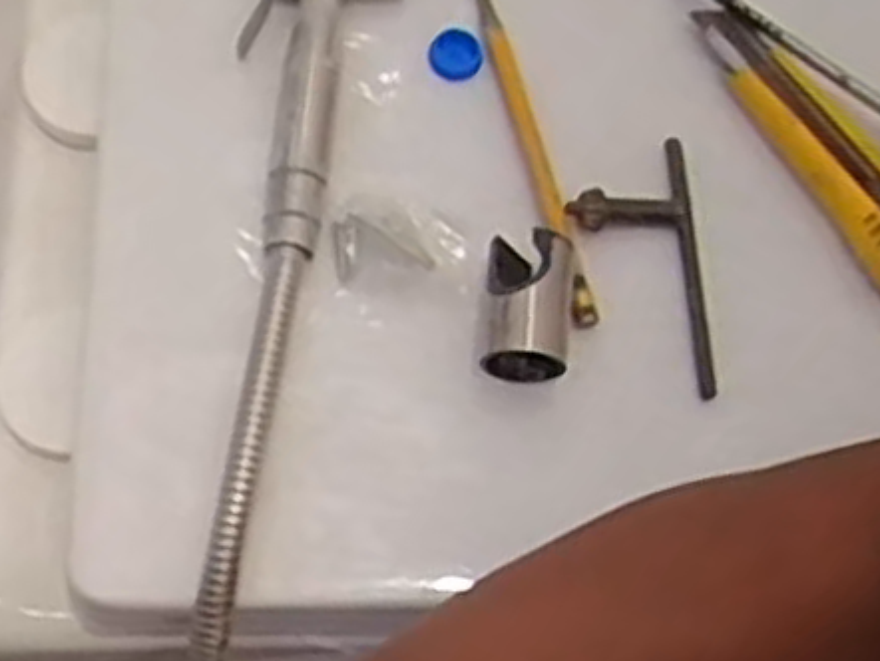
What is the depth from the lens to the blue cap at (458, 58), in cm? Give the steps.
Edge pixels: (426, 54), (483, 54)
Actual size across the view: about 2.3 cm
Apparent size = 483 - 426 = 57 px
Focal length: about 1280 px
Depth = focal length * actual size / apparent size = 1280 * 2.3 / 57 = 51.6 cm
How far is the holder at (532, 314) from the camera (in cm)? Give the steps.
Edge pixels: (538, 226), (523, 383)
Actual size across the view: about 5.8 cm
Apparent size = sqrt((538 - 523)^2 + (383 - 226)^2) = 158 px
Depth = focal length * actual size / apparent size = 1280 * 5.8 / 158 = 47.0 cm
